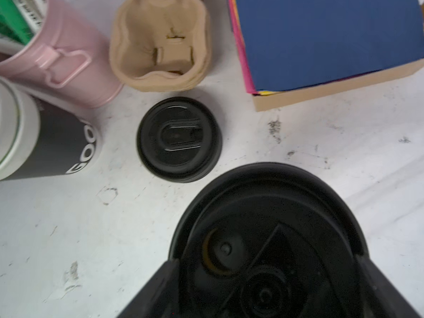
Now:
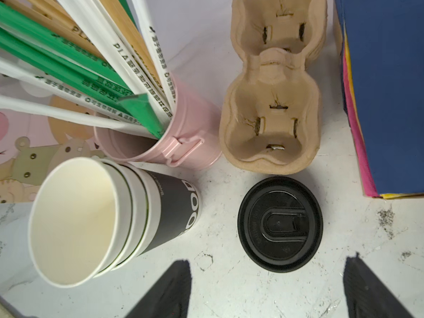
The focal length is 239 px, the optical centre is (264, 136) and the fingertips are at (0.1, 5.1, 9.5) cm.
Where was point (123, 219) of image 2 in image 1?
out of view
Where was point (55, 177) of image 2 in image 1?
out of view
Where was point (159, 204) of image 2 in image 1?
[37, 119]
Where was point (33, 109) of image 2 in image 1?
out of view
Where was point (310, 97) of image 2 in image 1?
[199, 16]
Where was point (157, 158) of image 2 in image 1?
[32, 72]
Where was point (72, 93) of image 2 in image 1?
out of view
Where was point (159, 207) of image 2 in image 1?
[37, 122]
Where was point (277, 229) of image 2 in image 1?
[175, 140]
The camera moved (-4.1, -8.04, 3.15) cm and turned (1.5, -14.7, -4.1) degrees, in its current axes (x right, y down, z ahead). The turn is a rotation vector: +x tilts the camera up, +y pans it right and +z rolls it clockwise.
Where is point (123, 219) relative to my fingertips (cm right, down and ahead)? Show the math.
Match in image 1: out of view, so can't triangulate
Depth ≈ 17.7 cm
Right of the camera ≈ -10.5 cm
Down from the camera ≈ 5.8 cm
Offset = (right, down, depth) − fingertips = (-10.5, 5.8, 17.7) − (0.1, 5.1, 9.5) = (-10.6, 0.7, 8.2) cm
Between the fingers? no
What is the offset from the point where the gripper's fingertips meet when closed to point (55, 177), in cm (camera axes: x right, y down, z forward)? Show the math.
Match in image 1: out of view, so can't triangulate
Depth ≈ 19.7 cm
Right of the camera ≈ -17.3 cm
Down from the camera ≈ 3.2 cm
Offset = (right, down, depth) − fingertips = (-17.3, 3.2, 19.7) − (0.1, 5.1, 9.5) = (-17.4, -1.9, 10.2) cm
Between the fingers? no
